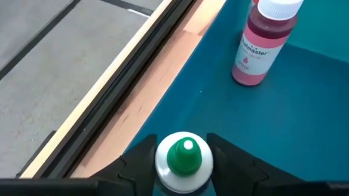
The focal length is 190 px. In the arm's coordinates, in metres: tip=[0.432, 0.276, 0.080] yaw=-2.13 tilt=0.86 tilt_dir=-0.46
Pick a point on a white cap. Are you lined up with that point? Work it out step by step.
White cap: at (165, 172)
Where the gripper would land if it went straight down: (183, 143)
Gap right in the image ≈ -0.008 m
Gap up in the image ≈ -0.019 m
Image right, in the arm's axes = (cos(yaw), sin(yaw)) = (cos(-2.13), sin(-2.13)) = (-0.531, -0.848)
Image up, in the arm's axes = (-sin(yaw), cos(yaw)) = (0.848, -0.531)
Move = gap right * image right + gap up * image up = -0.008 * (-0.531, -0.848) + (-0.019) * (0.848, -0.531) = (-0.012, 0.017) m
Goal = tip + move = (0.432, 0.276) + (-0.012, 0.017) = (0.420, 0.293) m
Length of the move = sqrt((-0.012)^2 + 0.017^2) = 0.021 m
Lined up (within 0.02 m)? 0.021 >= 0.02, so no
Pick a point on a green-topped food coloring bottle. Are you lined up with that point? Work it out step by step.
Green-topped food coloring bottle: at (183, 156)
Where the gripper would land if it went straight down: (183, 143)
Gap right in the image ≈ 0.000 m
Gap up in the image ≈ -0.015 m
Image right, in the arm's axes = (cos(yaw), sin(yaw)) = (cos(-2.13), sin(-2.13)) = (-0.531, -0.848)
Image up, in the arm's axes = (-sin(yaw), cos(yaw)) = (0.848, -0.531)
Move = gap right * image right + gap up * image up = 0.000 * (-0.531, -0.848) + (-0.015) * (0.848, -0.531) = (-0.013, 0.008) m
Goal = tip + move = (0.432, 0.276) + (-0.013, 0.008) = (0.419, 0.284) m
Length of the move = sqrt((-0.013)^2 + 0.008^2) = 0.015 m
Lined up (within 0.02 m)? 0.015 < 0.02, so yes
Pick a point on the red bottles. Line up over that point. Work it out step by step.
Red bottles: at (263, 42)
Where the gripper would land if it went straight down: (183, 143)
Gap right in the image ≈ 0.067 m
Gap up in the image ≈ 0.084 m
Image right, in the arm's axes = (cos(yaw), sin(yaw)) = (cos(-2.13), sin(-2.13)) = (-0.531, -0.848)
Image up, in the arm's axes = (-sin(yaw), cos(yaw)) = (0.848, -0.531)
Move = gap right * image right + gap up * image up = 0.067 * (-0.531, -0.848) + 0.084 * (0.848, -0.531) = (0.036, -0.101) m
Goal = tip + move = (0.432, 0.276) + (0.036, -0.101) = (0.468, 0.175) m
Length of the move = sqrt(0.036^2 + (-0.101)^2) = 0.107 m
Lined up before moving (within 0.02 m)? 0.107 >= 0.02, so no
